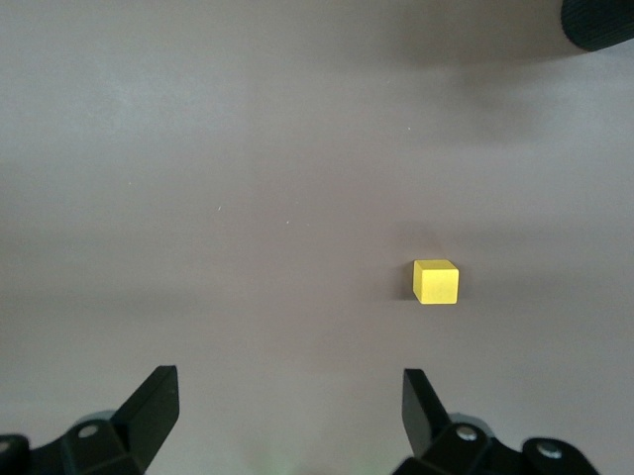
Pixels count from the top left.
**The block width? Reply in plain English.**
Around 6.0 centimetres, I'd say.

